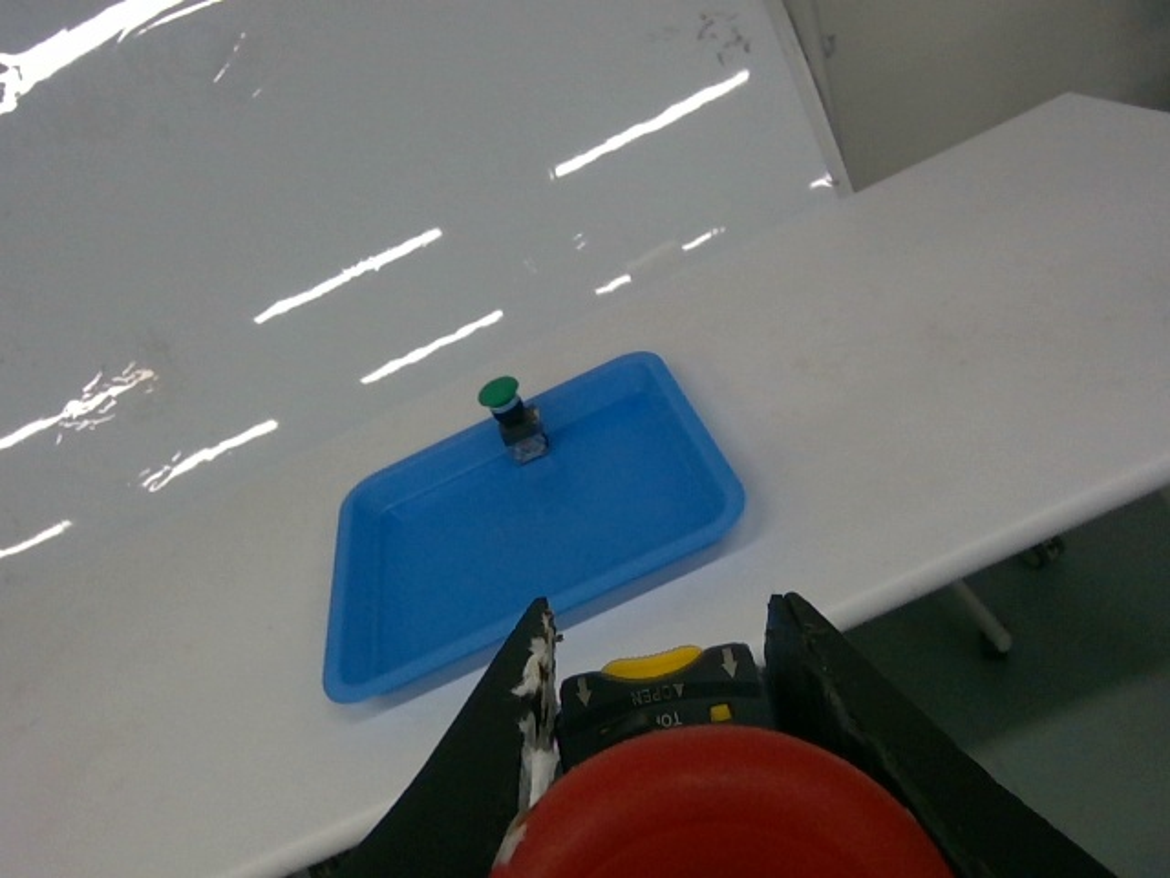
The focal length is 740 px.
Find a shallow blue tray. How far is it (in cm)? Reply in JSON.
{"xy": [457, 535], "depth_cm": 62.5}
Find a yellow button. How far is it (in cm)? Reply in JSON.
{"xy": [664, 663], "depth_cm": 9.7}
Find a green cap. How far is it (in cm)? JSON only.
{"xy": [501, 388], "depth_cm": 62.7}
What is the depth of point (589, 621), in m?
0.504
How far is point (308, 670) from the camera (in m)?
0.578
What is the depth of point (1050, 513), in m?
0.445
